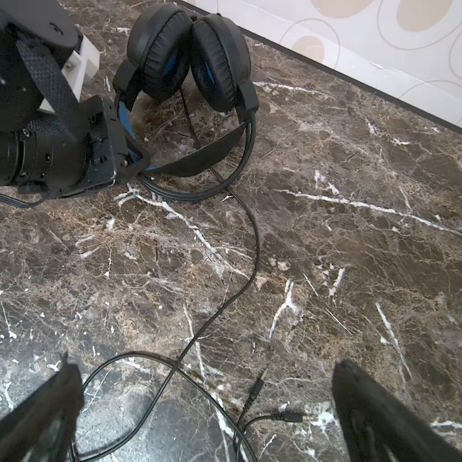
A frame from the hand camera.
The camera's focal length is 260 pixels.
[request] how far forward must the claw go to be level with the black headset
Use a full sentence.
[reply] The axial distance from the jaws to the black headset is 30.8 cm.
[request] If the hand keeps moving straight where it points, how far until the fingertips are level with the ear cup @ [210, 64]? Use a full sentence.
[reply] Along the gripper's pointing direction, the ear cup @ [210, 64] lies ahead of the fingertips by 28.7 cm.
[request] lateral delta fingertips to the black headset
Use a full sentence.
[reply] For the fingers to line up with the black headset, the hand should shift 3.4 cm left.
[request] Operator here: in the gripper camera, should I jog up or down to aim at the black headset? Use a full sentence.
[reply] To face the black headset head-on, the arm should shift in its camera frame up.
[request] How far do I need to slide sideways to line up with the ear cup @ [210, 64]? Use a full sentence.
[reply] The side-to-side move that centers the gripper on the ear cup @ [210, 64] is 0.6 cm right.
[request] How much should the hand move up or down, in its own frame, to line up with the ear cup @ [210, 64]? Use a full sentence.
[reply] The TCP, moving up or down in gripper coordinates to center on the ear cup @ [210, 64], needs to go 11.1 cm up.
